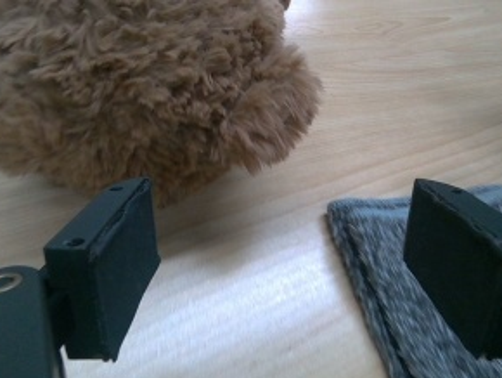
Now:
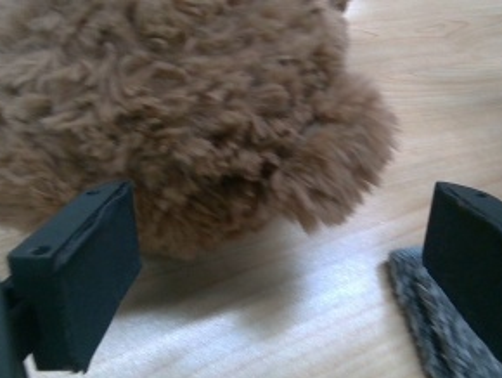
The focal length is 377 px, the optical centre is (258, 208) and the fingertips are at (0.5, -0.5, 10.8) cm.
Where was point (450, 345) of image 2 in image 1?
[373, 269]
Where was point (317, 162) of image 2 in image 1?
[255, 109]
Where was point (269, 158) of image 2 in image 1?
[217, 108]
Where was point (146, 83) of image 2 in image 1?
[116, 42]
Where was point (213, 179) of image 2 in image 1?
[172, 125]
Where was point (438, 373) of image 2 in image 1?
[365, 296]
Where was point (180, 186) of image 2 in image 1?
[145, 128]
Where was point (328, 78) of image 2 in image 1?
[264, 48]
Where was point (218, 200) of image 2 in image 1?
[177, 144]
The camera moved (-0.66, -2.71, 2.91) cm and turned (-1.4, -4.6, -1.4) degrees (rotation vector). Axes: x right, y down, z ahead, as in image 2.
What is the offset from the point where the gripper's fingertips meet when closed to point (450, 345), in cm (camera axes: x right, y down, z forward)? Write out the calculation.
Match in image 1: (373, 269)
Lens distortion: small
Corrected for the turn = (373, 269) rotated by (1.4, 4.6, 1.4) degrees = (405, 264)
Parallax in y = 264 - 345 = -81 px
Pixels from centre = 264 - 208 = 56 px
Depth = (focal length * move down - pixels from centre * move ahead) / parallax = (377 * (-2.71) - 56 * 2.91) / (-81) = (-1021.67 - 162.96) / (-81) = -1184.63 / (-81) = 14.6 cm
Right of the camera = (x - centre x) * depth / focal length = (450 - 258) * 14.6 / 377 = 7.4 cm
Down from the camera = (y - centre y) * depth / focal length = (345 - 208) * 14.6 / 377 = 5.3 cm
Offset = (right, down, depth) - fingertips = (7.4, 5.3, 14.6) - (0.5, -0.5, 10.8) = (6.9, 5.8, 3.8) cm
If I closed now, would that point be between the fingertips? no
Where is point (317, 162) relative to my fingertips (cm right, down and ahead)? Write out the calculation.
Match in image 1: (255, 109)
Lens distortion: small
Corrected for the turn = (255, 109) rotated by (1.4, 4.6, 1.4) degrees = (288, 99)
Parallax in y = 99 - 162 = -63 px
Pixels from centre = 99 - 208 = -109 px
Depth = (focal length * move down - pixels from centre * move ahead) / parallax = (377 * (-2.71) - (-109) * 2.91) / (-63) = (-1021.67 - (-317.19)) / (-63) = -704.48 / (-63) = 11.2 cm
Right of the camera = (x - centre x) * depth / focal length = (317 - 258) * 11.2 / 377 = 1.8 cm
Down from the camera = (y - centre y) * depth / focal length = (162 - 208) * 11.2 / 377 = -1.4 cm
Offset = (right, down, depth) - fingertips = (1.8, -1.4, 11.2) - (0.5, -0.5, 10.8) = (1.3, -0.9, 0.4) cm
If I closed now, would that point be between the fingertips? maybe
